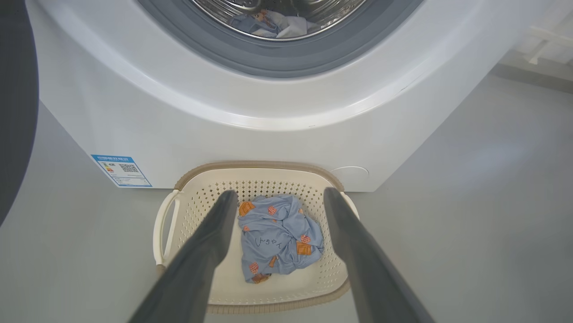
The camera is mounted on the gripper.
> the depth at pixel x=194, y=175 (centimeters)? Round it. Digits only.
37
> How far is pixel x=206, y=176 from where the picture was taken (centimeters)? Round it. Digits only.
39
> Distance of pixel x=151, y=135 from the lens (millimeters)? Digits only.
328
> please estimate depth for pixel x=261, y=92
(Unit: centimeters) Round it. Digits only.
30
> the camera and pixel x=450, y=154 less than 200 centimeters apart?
yes
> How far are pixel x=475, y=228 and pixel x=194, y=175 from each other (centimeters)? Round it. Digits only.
69
